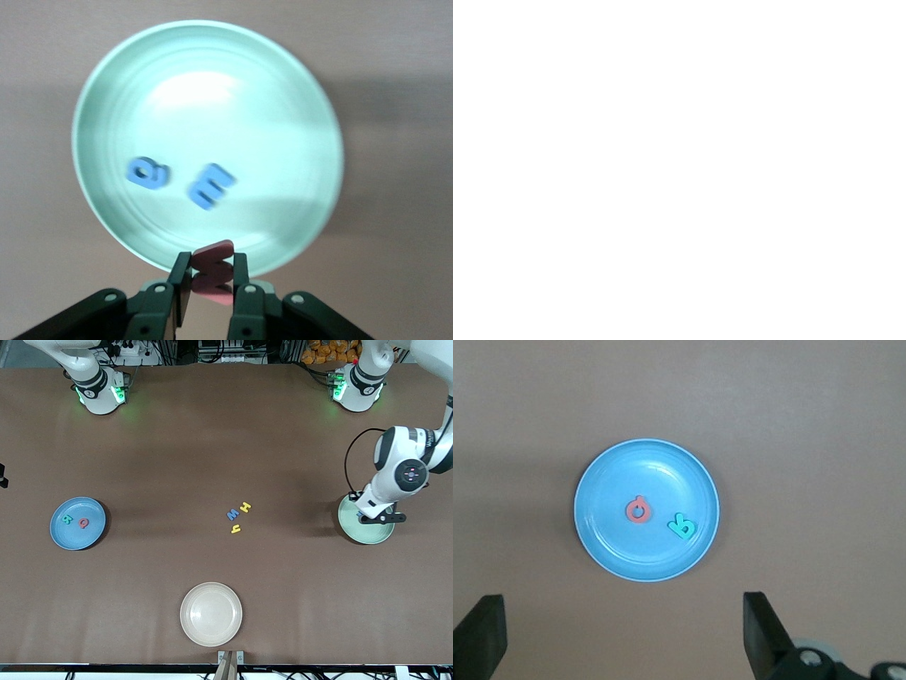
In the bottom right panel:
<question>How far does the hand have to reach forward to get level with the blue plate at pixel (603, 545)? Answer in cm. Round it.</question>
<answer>39 cm.</answer>
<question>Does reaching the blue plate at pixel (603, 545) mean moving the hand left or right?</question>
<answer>Left.</answer>
